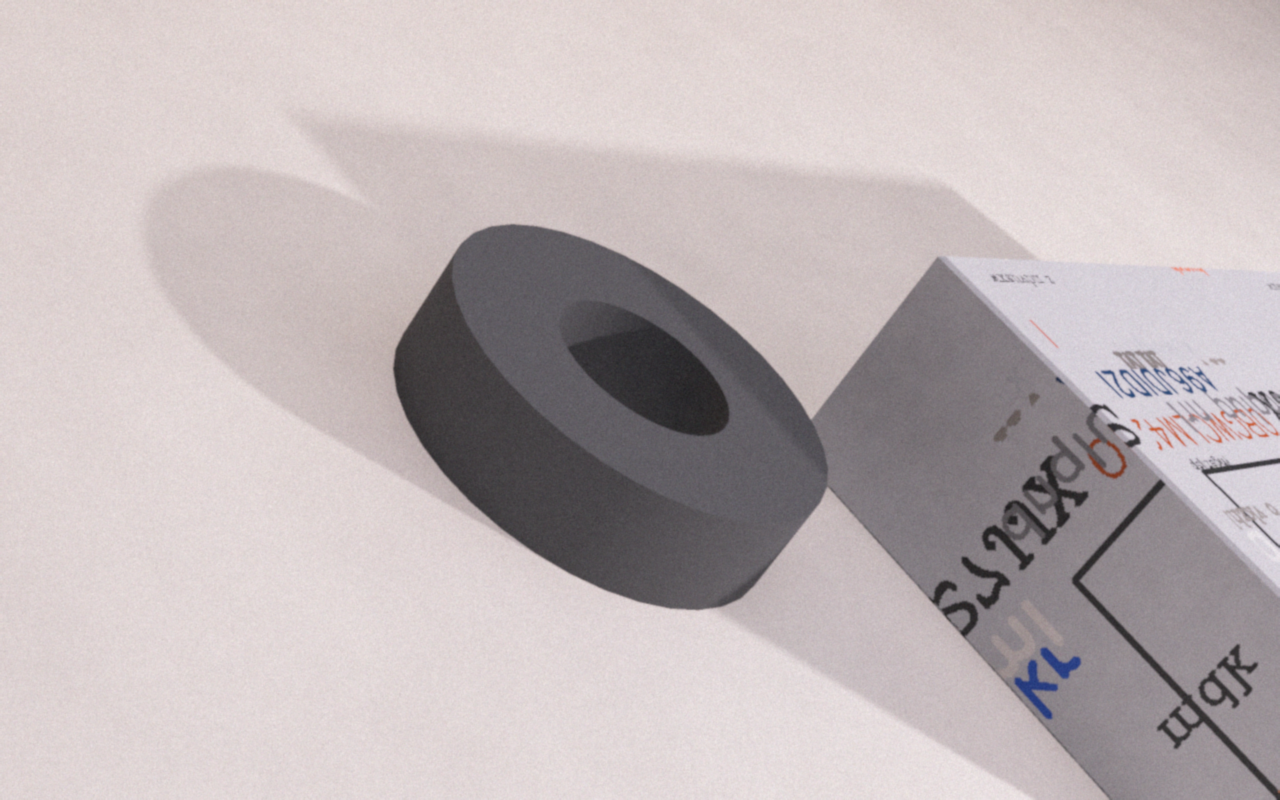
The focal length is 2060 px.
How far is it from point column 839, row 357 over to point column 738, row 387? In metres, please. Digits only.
0.089
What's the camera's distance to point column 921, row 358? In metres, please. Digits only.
0.364
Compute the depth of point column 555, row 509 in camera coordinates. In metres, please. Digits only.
0.302
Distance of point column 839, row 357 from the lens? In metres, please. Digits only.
0.428
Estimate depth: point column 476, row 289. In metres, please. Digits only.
0.317
